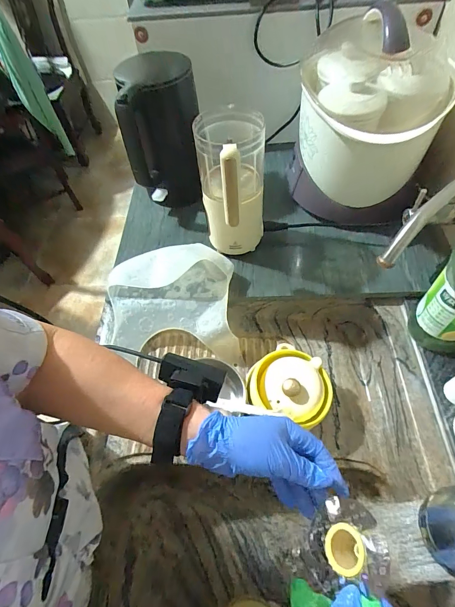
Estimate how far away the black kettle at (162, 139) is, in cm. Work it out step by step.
Edges: (158, 51), (162, 205)
Physical size ≈ 30.7 cm
Size in the image = √((162 − 158)² + (205 − 51)²) = 154 px
Focal length ≈ 330 px
Depth = focal length × physical size ÷ size in the image = 330 × 30.7 ÷ 154 = 65.8 cm
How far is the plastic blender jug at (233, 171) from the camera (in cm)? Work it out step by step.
Edges: (228, 106), (228, 255)
Physical size ≈ 25.2 cm
Size in the image = 255 − 106 = 149 px
Depth = focal length × physical size ÷ size in the image = 330 × 25.2 ÷ 149 = 55.8 cm
